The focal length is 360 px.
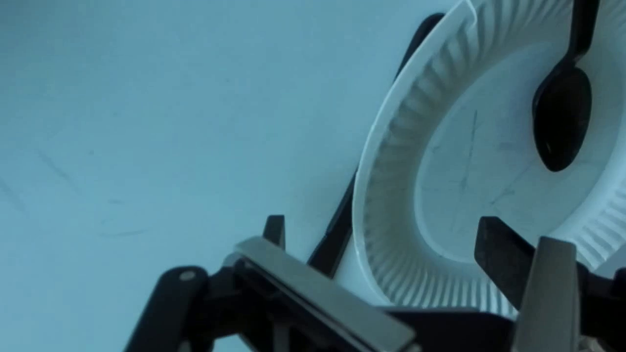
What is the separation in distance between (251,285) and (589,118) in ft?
0.67

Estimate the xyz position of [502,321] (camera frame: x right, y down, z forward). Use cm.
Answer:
(4.7, 3.6, 9.1)

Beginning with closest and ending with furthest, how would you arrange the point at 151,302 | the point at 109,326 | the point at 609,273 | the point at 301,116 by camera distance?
the point at 151,302
the point at 301,116
the point at 109,326
the point at 609,273

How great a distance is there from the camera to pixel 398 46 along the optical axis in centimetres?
15.4

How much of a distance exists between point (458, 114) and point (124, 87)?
0.15 metres

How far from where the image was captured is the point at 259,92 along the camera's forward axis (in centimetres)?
14.6

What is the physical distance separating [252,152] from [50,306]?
4.57 inches

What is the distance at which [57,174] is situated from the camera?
0.14 metres

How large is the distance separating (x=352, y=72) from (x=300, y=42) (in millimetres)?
26

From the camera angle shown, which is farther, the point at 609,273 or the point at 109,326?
the point at 609,273

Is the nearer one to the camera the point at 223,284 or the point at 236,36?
the point at 223,284

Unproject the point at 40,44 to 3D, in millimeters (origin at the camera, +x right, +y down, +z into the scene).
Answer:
(-91, -44, 119)

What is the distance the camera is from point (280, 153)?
0.526 feet

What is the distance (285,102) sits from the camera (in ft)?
0.49

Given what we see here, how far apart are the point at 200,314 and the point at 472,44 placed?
0.468 feet

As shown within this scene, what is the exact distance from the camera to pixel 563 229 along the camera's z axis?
24.9 cm

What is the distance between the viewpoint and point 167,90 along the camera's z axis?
5.35 inches

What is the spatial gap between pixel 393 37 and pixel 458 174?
8.6 centimetres

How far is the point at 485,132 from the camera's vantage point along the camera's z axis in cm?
18.8

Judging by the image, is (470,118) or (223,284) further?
(470,118)

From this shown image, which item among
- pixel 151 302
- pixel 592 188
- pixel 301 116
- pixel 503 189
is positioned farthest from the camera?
pixel 592 188

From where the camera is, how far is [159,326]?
0.269 ft

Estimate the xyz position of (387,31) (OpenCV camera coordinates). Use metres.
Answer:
(0.030, -0.061, 0.149)
